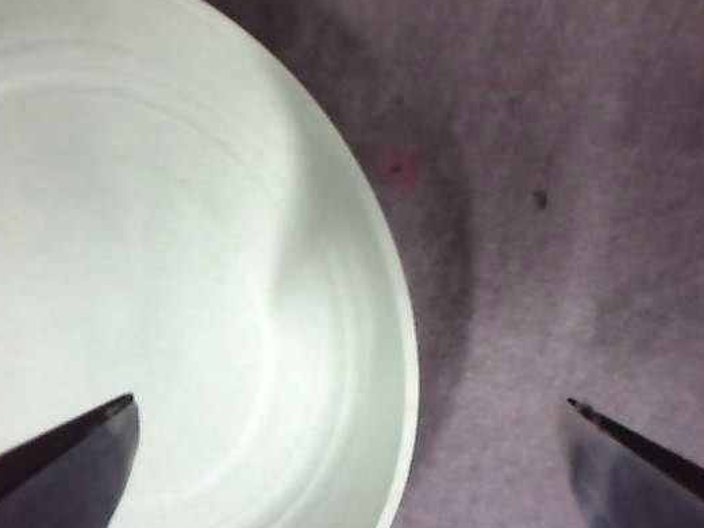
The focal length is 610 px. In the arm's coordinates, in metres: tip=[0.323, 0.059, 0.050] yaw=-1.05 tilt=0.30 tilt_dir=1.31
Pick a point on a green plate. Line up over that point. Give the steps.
Green plate: pixel (120, 242)
Spot straight below the gripper: (386, 368)
Gap right in the picture ≈ -0.078 m
Gap up in the picture ≈ 0.032 m
Picture right, in the arm's axes = (cos(yaw), sin(yaw)) = (cos(-1.05), sin(-1.05)) = (0.498, -0.867)
Picture up, in the arm's axes = (-sin(yaw), cos(yaw)) = (0.867, 0.498)
Move = gap right × picture right + gap up × picture up = -0.078 × (0.498, -0.867) + 0.032 × (0.867, 0.498) = (-0.011, 0.084) m
Target = tip + move = (0.323, 0.059) + (-0.011, 0.084) = (0.312, 0.143) m
Distance to move = √((-0.011)² + 0.084²) = 0.085 m
Lined up already (within 0.02 m)? 0.085 ≥ 0.02, so no
